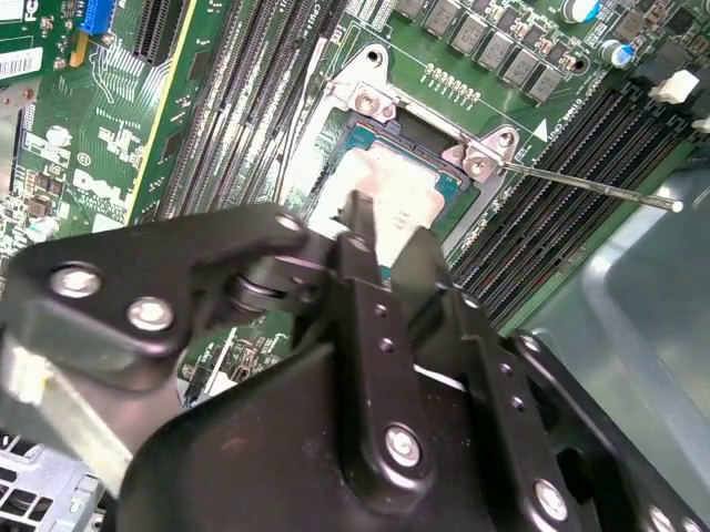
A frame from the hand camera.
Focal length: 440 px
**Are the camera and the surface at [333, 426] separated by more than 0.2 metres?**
No.

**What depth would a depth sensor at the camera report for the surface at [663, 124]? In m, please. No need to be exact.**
0.15 metres.

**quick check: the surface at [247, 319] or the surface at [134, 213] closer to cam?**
The surface at [247, 319].

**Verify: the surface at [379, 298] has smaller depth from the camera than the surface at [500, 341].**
Yes.

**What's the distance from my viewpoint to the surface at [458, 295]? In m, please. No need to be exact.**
0.12 metres.

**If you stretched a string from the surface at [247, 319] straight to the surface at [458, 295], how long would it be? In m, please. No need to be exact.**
0.06 metres.

